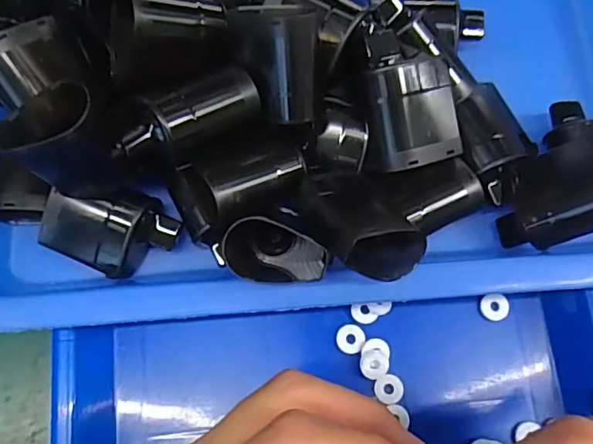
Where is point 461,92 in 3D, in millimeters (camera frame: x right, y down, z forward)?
(72, -57, 234)

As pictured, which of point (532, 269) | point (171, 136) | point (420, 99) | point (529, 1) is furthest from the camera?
point (529, 1)

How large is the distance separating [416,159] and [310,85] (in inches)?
2.05

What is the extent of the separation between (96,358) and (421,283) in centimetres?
15.8

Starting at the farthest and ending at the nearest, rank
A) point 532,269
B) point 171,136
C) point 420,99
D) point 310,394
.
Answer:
point 532,269 > point 420,99 > point 171,136 > point 310,394

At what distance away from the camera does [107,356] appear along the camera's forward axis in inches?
10.01

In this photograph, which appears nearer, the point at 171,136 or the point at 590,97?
the point at 171,136

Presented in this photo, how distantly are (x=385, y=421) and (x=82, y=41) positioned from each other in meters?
0.208

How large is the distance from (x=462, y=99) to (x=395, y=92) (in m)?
0.037

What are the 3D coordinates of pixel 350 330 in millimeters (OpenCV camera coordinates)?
(26, 52, 259)

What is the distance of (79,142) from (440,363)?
7.59 inches

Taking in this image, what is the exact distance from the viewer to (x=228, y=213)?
0.201 metres

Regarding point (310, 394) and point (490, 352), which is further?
point (490, 352)

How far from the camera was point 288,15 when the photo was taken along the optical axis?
198 millimetres

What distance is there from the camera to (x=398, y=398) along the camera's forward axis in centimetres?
25.0

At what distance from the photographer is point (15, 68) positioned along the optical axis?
0.701 feet

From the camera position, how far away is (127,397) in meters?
0.253

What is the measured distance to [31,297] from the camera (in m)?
0.215

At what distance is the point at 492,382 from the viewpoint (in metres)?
0.256

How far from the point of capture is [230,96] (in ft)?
0.666

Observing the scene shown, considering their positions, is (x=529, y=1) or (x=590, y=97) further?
(x=529, y=1)

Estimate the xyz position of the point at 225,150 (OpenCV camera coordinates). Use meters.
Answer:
(-0.028, -0.028, 0.208)
